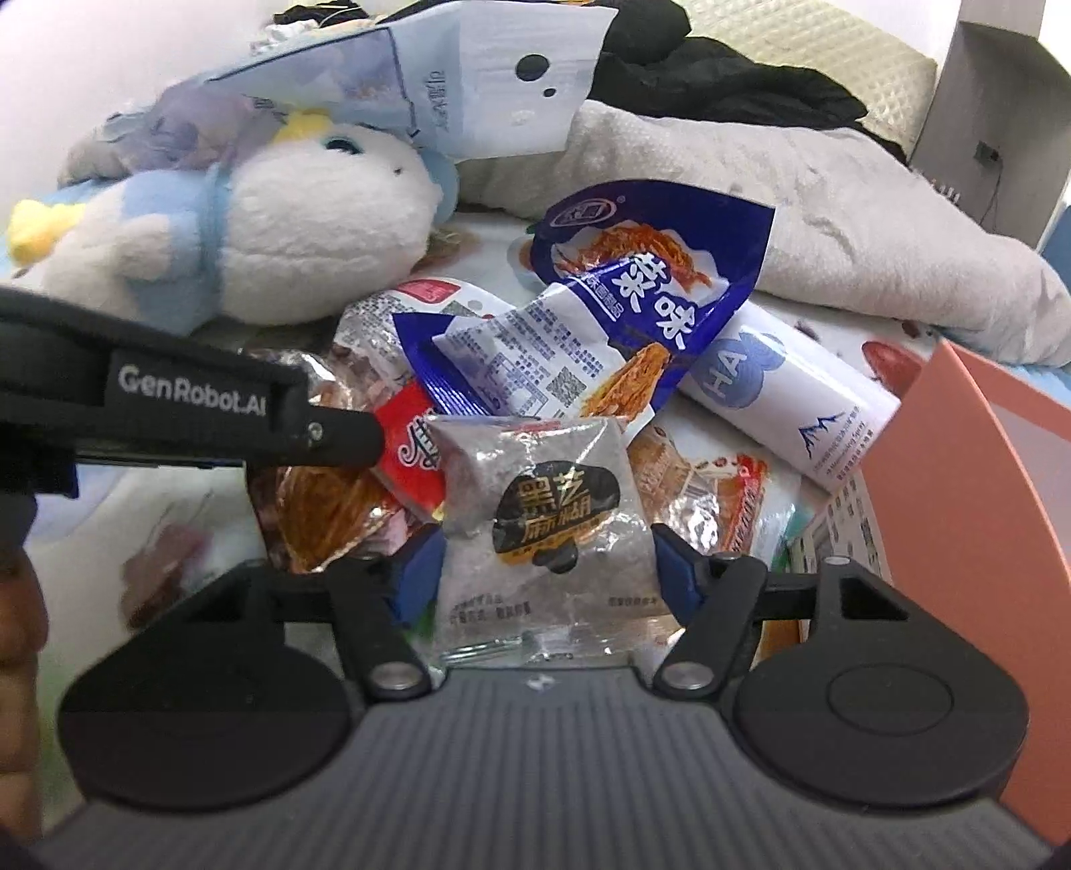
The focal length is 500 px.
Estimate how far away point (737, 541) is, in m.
0.188
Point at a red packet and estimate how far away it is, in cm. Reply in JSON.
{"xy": [409, 449], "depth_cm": 17.0}
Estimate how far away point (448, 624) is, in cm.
12.4
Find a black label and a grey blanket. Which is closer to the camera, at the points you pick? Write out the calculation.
Black label: pixel (541, 509), depth ≈ 14.1 cm
Grey blanket: pixel (802, 188), depth ≈ 38.2 cm
Compare the depths: 14.1 < 38.2
Answer: black label
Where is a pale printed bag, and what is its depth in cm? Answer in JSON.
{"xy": [436, 88], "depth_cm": 21.4}
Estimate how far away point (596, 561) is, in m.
0.133
